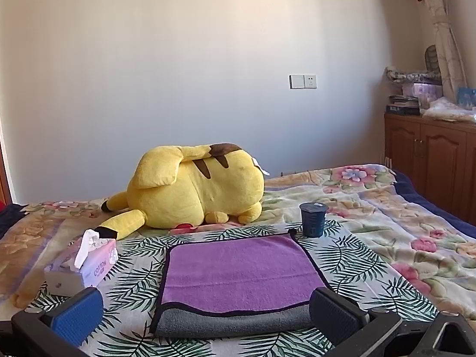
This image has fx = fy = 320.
**Question:** Which of the tissue box located at x=87, y=266 or the yellow plush toy located at x=197, y=187 is the shorter distance from the camera?
**Answer:** The tissue box

**Question:** Let's figure out how wide the yellow plush toy located at x=197, y=187 is.
**Answer:** About 21.2 cm

**Question:** Between the tissue box located at x=87, y=266 and the dark blue cup located at x=312, y=219, what's the distance?
**Answer:** About 47.9 cm

**Question:** which one closer to camera, the dark blue cup located at x=312, y=219 or the palm-leaf cloth located at x=137, y=284?
**Answer:** The palm-leaf cloth

**Question:** What's the z-distance of the purple towel located at x=240, y=273 from the camera?
**Answer:** About 57.6 cm

